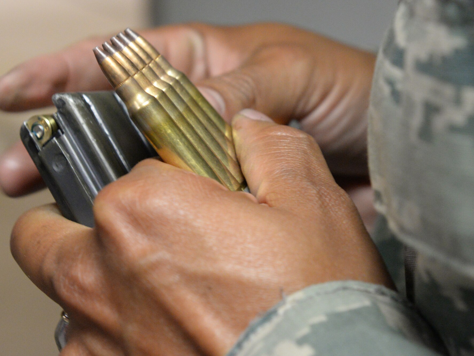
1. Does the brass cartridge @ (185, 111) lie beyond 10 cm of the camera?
yes
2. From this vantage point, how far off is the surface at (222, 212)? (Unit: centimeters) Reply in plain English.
Estimated at 14.7 cm.
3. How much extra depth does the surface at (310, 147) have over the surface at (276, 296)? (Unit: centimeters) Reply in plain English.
3.6 cm behind.
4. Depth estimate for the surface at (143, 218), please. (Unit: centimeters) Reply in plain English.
The surface at (143, 218) sits about 14.9 cm away.
